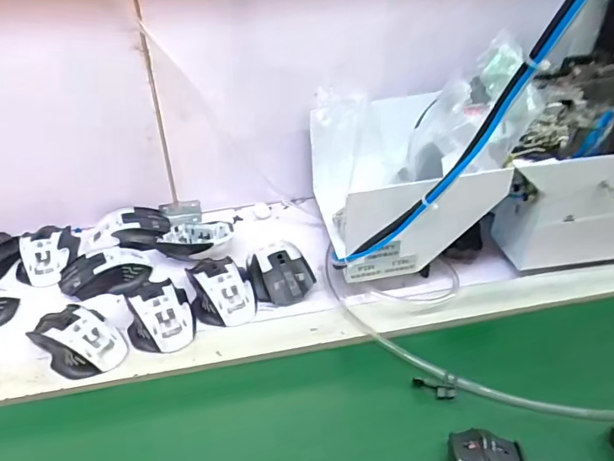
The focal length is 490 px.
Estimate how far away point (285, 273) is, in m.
0.588
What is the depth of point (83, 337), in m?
0.521
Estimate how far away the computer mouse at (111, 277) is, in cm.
62.4
